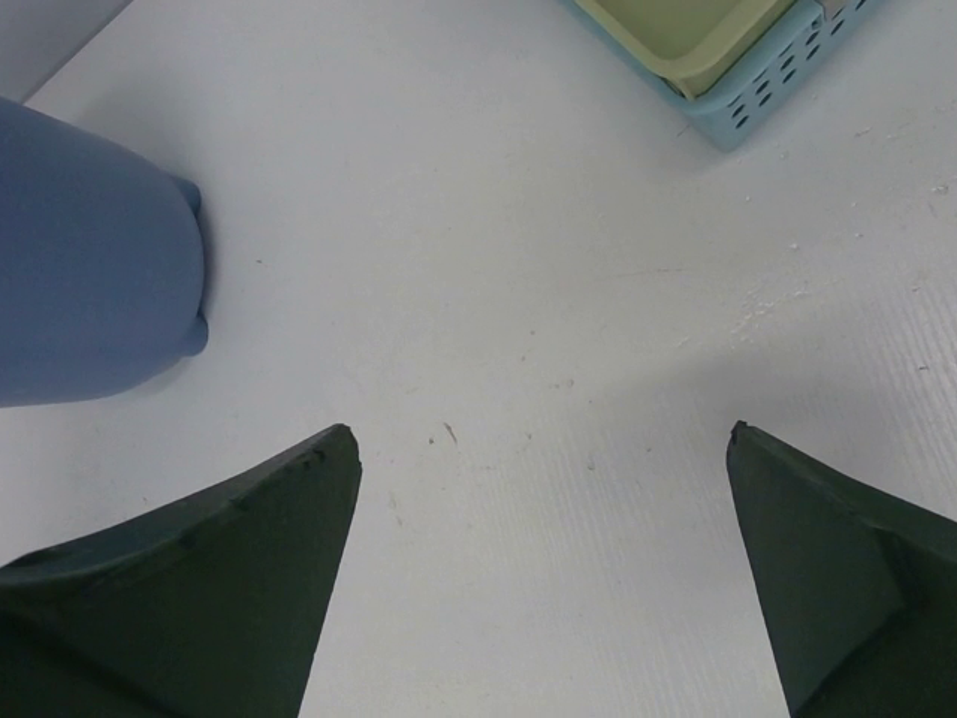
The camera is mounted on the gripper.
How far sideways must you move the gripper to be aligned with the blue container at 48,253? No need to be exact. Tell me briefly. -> Just about 300 millimeters to the left.
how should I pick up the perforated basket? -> Grip it by the rim of its outer wall and lift it level so the insert inside doesn't tip out.
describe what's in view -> A scuffed white surface with a rounded blue object at the left edge, a light green tray inside a perforated teal basket at the top right, and two dark gripper fingers at the bottom.
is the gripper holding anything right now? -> No, it's empty.
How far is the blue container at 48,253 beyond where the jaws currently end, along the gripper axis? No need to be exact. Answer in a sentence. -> That'd be 216 millimeters.
